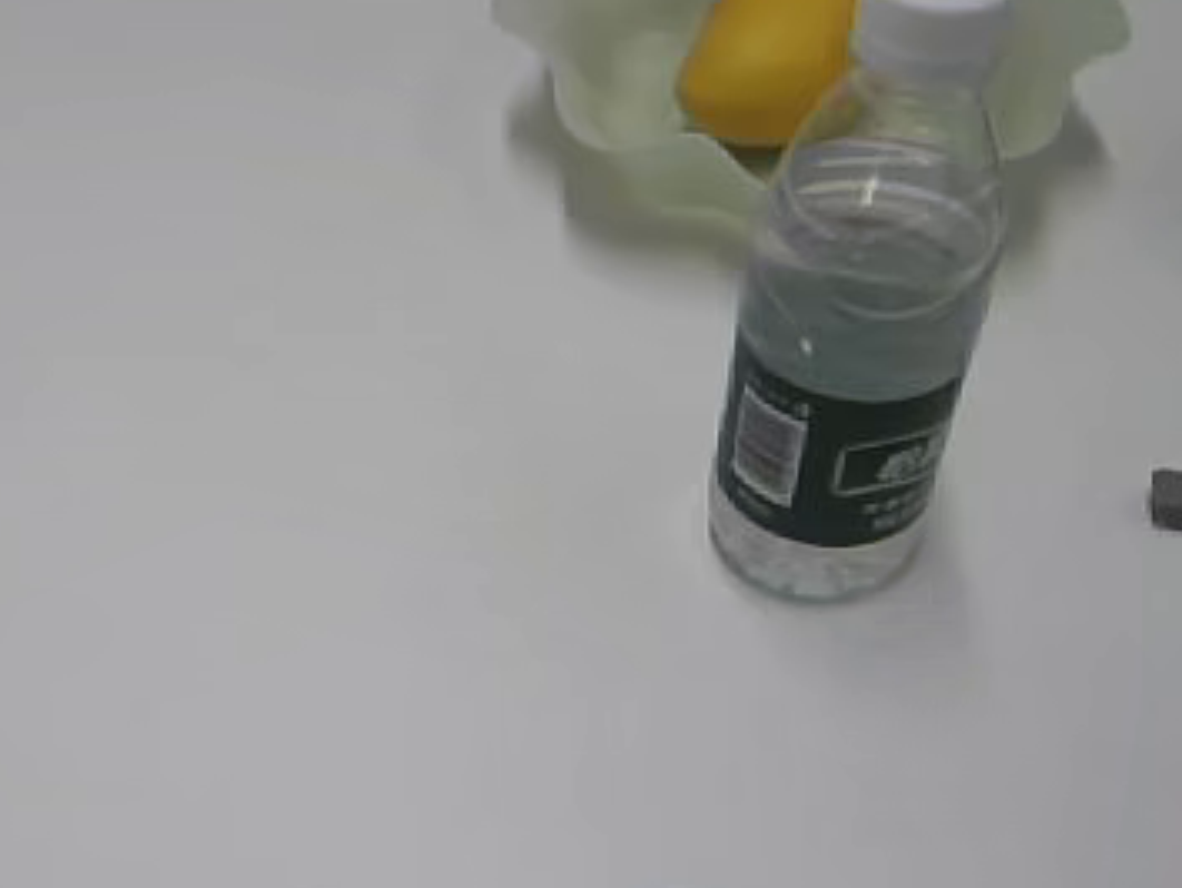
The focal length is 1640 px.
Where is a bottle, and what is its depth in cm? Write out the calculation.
Location: (883, 235)
Endpoints: (756, 237), (985, 300)
Size in pixels = √((985 - 756)² + (300 - 237)²) = 238 px
True size ≈ 5.5 cm
Distance from the camera = focal length × true size / size in pixels = 1640 × 5.5 / 238 = 37.9 cm
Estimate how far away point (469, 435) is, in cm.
49.9
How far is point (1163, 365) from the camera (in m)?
0.513
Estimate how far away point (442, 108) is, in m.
0.616
